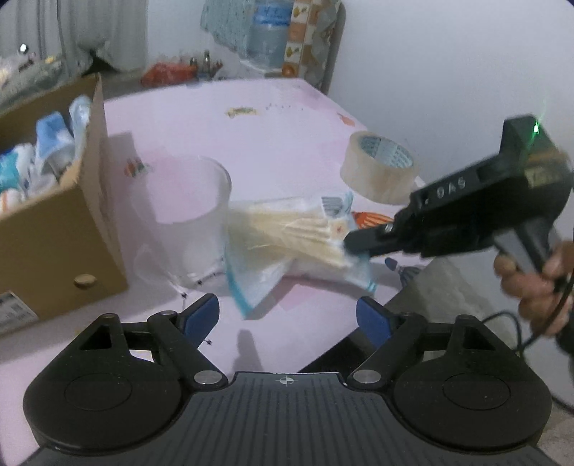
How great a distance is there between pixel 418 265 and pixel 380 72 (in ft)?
2.97

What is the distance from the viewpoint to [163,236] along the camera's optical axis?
15.4 centimetres

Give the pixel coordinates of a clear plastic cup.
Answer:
[183, 219]

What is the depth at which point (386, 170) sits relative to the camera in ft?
0.93

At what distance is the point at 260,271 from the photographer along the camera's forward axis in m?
0.20

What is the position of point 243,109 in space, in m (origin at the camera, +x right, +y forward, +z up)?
(-0.081, 0.443, 0.231)

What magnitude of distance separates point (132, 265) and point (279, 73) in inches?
44.99

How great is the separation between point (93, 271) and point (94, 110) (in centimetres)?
15.1

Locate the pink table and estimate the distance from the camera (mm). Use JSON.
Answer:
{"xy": [251, 118], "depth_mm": 419}

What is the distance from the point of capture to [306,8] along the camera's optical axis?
30.44 inches

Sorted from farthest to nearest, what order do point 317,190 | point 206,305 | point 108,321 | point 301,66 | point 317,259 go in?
1. point 301,66
2. point 317,190
3. point 317,259
4. point 206,305
5. point 108,321

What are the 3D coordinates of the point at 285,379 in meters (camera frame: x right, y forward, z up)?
(-0.001, 0.061, -0.036)

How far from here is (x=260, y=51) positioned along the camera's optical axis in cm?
103.0

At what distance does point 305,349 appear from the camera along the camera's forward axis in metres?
0.18

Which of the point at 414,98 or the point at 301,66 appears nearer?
the point at 414,98

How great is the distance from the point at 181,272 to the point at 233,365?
0.259 feet

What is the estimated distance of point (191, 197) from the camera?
208 millimetres

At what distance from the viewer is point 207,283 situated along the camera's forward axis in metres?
0.21

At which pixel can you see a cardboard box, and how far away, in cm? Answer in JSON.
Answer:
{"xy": [61, 229], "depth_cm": 11.9}

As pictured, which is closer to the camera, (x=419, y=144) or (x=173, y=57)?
(x=419, y=144)

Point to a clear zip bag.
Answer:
(287, 247)
